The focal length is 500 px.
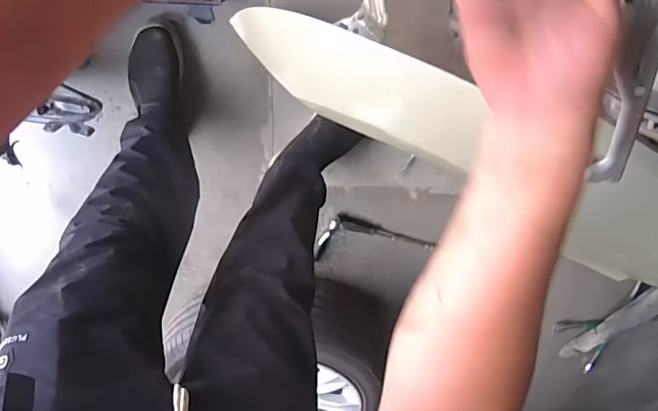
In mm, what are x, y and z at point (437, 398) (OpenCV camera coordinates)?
(70, 121, 293)

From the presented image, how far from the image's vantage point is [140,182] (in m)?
0.764

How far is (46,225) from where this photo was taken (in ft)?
3.832

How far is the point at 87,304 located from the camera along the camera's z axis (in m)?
0.528

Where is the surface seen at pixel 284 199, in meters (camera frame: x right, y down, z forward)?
(-0.080, -0.010, 0.888)

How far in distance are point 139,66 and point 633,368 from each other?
2138 millimetres

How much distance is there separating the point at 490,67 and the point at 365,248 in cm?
95.9

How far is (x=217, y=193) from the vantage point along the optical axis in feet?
3.669

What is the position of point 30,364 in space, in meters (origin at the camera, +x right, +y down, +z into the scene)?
(-0.311, 0.174, 0.441)

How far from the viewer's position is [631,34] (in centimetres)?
28.6

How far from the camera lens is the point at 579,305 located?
1337mm

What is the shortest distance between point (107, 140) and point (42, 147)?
0.792 ft

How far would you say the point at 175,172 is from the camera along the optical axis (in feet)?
2.778

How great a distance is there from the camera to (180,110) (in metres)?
0.956

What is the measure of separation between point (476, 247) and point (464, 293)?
0.093 ft

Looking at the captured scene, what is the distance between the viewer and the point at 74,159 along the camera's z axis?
1103mm
